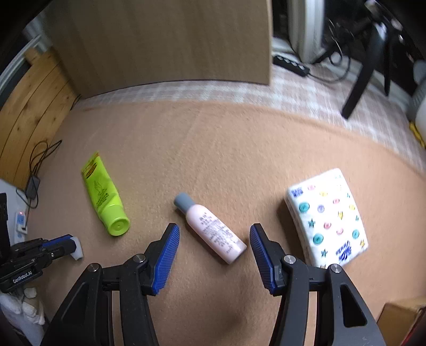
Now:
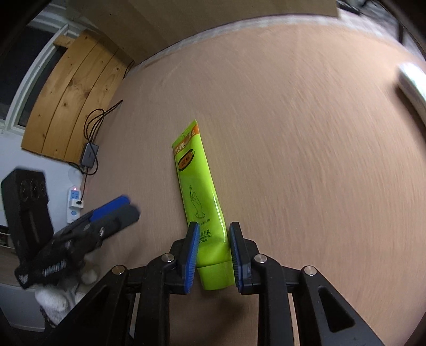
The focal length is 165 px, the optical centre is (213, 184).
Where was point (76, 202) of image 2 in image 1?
[21, 228]
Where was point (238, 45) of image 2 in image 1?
[140, 126]
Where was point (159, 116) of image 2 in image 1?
[75, 185]
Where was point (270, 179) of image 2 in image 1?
hidden
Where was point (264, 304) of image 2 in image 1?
on the gripper
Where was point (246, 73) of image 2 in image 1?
[130, 172]
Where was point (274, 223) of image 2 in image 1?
hidden
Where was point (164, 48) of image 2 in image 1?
[103, 93]
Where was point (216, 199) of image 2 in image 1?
hidden
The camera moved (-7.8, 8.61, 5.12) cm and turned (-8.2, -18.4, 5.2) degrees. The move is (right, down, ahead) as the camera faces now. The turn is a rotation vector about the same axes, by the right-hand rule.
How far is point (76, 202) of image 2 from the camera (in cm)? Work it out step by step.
Match in image 1: (21, 228)
Lens distortion: too large to triangulate
Depth ≈ 35.9 cm
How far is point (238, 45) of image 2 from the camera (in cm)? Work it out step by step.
Match in image 1: (140, 126)
Lens distortion: too large to triangulate
Depth ≈ 16.5 cm
